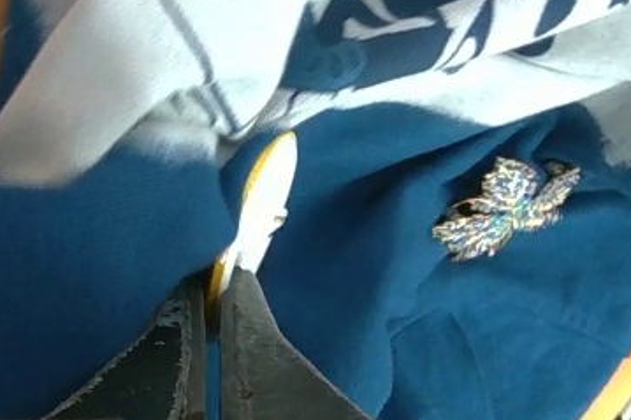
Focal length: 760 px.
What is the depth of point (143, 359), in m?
0.10
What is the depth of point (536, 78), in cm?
15.6
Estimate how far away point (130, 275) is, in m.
0.12
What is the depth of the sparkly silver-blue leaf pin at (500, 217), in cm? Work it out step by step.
Physical span ~ 3.6 cm
Edges: (459, 260), (553, 163)
Span in pixels = sqrt((553 - 459)**2 + (260 - 163)**2) = 135 px
Depth = focal length * physical span / span in pixels = 760 * 3.6 / 135 = 20.3 cm
